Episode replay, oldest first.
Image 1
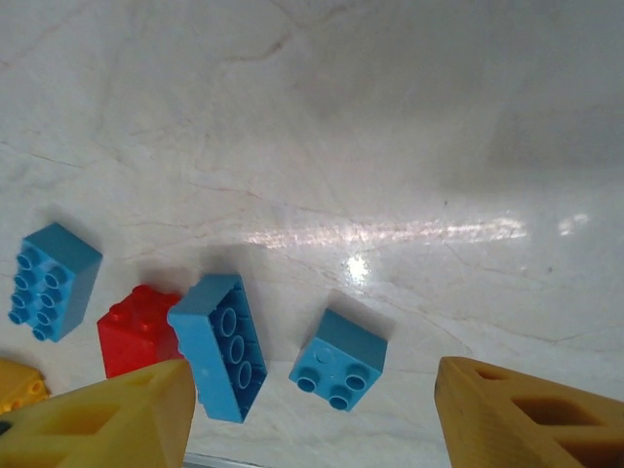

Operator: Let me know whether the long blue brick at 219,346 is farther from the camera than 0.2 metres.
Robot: No
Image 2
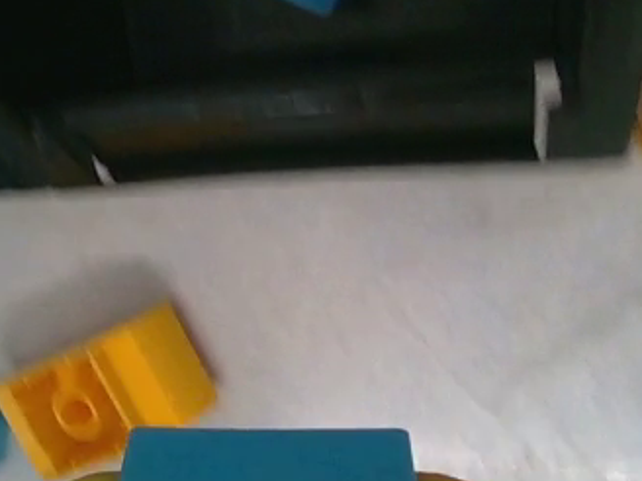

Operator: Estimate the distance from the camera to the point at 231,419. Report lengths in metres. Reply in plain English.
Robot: Approximately 0.214 metres.
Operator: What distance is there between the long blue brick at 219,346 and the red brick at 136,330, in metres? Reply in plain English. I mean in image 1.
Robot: I get 0.040 metres.
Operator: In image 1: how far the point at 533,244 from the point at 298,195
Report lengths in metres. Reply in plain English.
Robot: About 0.087 metres.
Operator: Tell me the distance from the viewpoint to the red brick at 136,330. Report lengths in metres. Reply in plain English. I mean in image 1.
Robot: About 0.176 metres.
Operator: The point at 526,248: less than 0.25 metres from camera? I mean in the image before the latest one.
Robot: Yes
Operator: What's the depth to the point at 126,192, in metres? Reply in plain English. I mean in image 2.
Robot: 0.203 metres from the camera.
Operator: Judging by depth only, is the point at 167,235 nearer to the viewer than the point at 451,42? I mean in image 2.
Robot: No
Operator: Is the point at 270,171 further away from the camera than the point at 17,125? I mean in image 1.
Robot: No
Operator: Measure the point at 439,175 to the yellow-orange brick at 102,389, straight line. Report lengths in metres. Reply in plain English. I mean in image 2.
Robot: ~0.103 metres
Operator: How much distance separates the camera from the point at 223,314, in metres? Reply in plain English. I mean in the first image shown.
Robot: 0.170 metres.
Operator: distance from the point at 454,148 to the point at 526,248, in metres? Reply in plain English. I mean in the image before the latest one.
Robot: It's about 0.045 metres.
